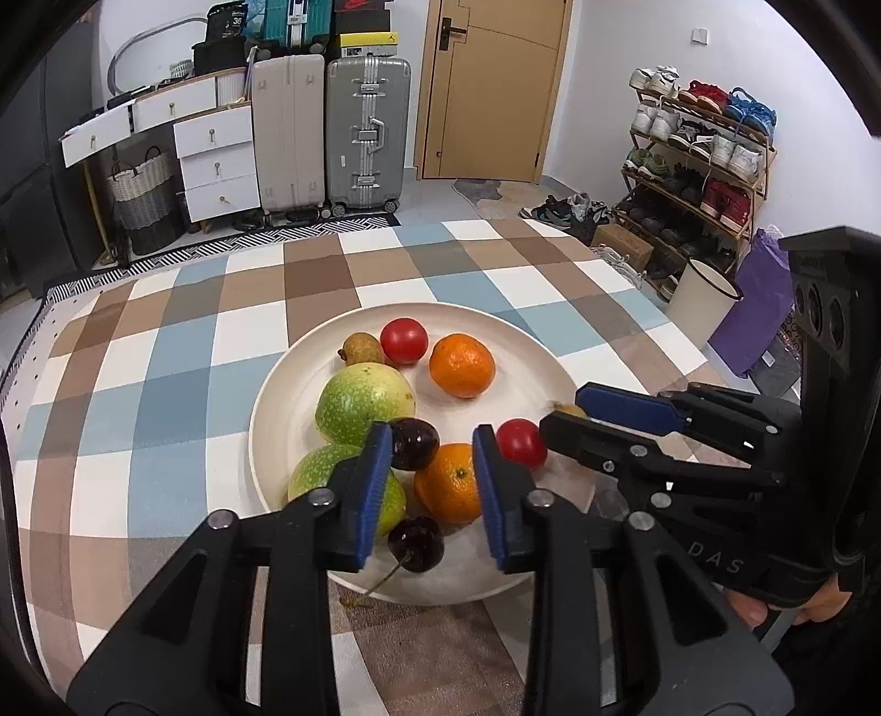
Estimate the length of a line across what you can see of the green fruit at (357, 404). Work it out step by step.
Real size ≈ 5.9 cm
Opposite edges: (317, 427), (404, 378)
Size in the image = √((404 − 317)² + (427 − 378)²) = 100 px
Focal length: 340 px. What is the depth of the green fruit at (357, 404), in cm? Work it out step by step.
Depth = focal length × real size / size in the image = 340 × 5.9 / 100 = 20.1 cm
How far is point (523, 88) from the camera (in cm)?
189.9
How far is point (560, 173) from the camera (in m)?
2.36
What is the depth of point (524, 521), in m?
0.07
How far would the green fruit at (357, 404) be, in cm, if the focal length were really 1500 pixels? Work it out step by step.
Depth = focal length × real size / size in the image = 1500 × 5.9 / 100 = 88.5 cm
